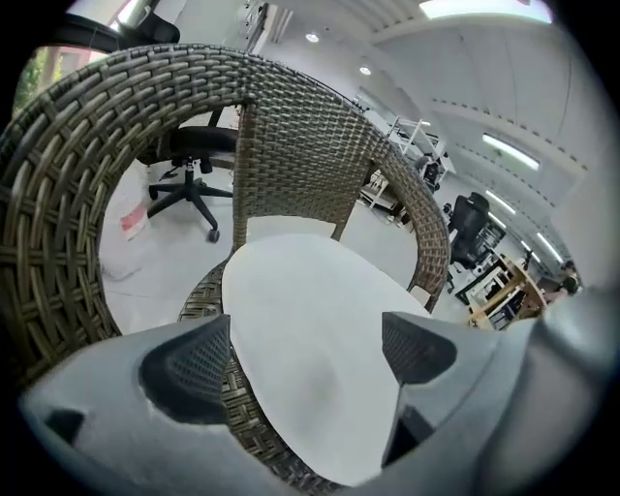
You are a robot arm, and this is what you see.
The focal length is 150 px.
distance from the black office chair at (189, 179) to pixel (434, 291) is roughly 115 cm
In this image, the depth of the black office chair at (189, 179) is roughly 65 cm.
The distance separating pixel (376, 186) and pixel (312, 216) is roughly 395 cm.
